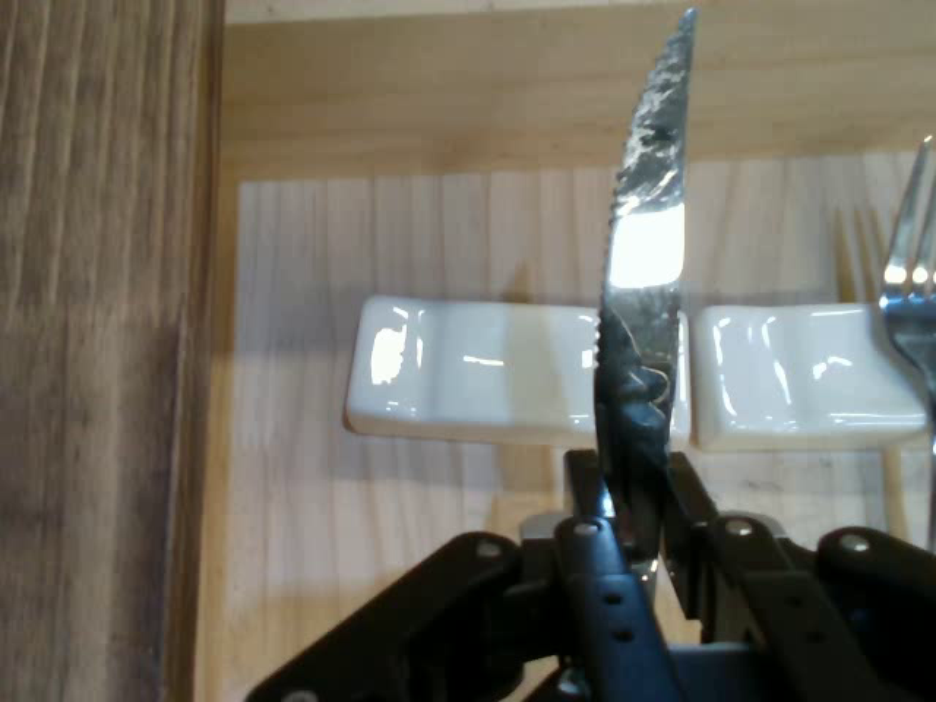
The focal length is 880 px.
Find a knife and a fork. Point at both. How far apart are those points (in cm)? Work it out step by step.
Knife: pixel (638, 325), depth ≈ 16.1 cm
Fork: pixel (908, 285), depth ≈ 26.2 cm
Gap across the image ≈ 9.9 cm
Depth gap = 26.2 − 16.1 = 10.1 cm
Straight-line distance = √(gap across the image² + depth gap²) = √(9.9² + 10.1²) = 14.1 cm
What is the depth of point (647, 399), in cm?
16.3
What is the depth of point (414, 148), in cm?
29.1
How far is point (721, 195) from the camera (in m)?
0.303
